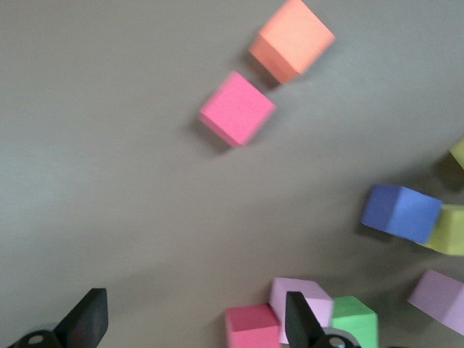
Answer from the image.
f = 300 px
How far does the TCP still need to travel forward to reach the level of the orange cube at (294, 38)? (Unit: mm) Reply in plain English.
Along the tool axis, the orange cube at (294, 38) sits beyond the tool tip by 195 millimetres.
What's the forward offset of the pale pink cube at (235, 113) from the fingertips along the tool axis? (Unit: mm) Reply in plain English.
The pale pink cube at (235, 113) lies ahead of the gripper tips, along the gripper axis, by 192 millimetres.
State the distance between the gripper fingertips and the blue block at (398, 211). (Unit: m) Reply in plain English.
The blue block at (398, 211) is located 0.320 metres from the end effector's fingertips.
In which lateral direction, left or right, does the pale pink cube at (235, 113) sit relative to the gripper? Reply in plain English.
To center on the pale pink cube at (235, 113), the arm must translate right.
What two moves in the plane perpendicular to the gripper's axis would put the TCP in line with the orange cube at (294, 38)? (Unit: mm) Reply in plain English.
The alignment correction needed for the orange cube at (294, 38) in the gripper frame is 98 millimetres right and 218 millimetres up.
